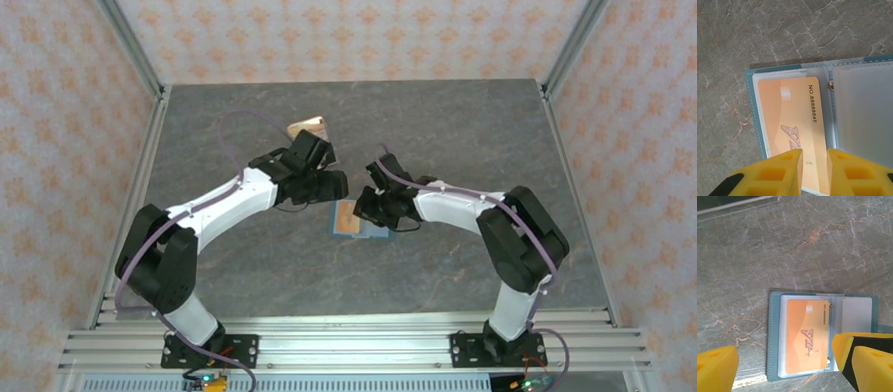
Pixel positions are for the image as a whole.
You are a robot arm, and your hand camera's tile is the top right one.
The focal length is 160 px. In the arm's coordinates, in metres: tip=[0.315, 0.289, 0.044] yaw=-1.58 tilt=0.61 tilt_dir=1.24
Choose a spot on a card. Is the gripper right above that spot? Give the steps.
Card: at (787, 116)
Spot straight below the gripper: (828, 143)
Gap right in the image ≈ -0.033 m
Gap up in the image ≈ 0.012 m
Image right, in the arm's axes = (cos(yaw), sin(yaw)) = (cos(-1.58), sin(-1.58)) = (-0.009, -1.000)
Image up, in the arm's axes = (-sin(yaw), cos(yaw)) = (1.000, -0.009)
Move = gap right × image right + gap up × image up = -0.033 × (-0.009, -1.000) + 0.012 × (1.000, -0.009) = (0.012, 0.033) m
New position = tip + move = (0.315, 0.289) + (0.012, 0.033) = (0.327, 0.322) m
Distance to move = √(0.012² + 0.033²) = 0.035 m
Lined up (within 0.02 m)? 0.035 ≥ 0.02, so no
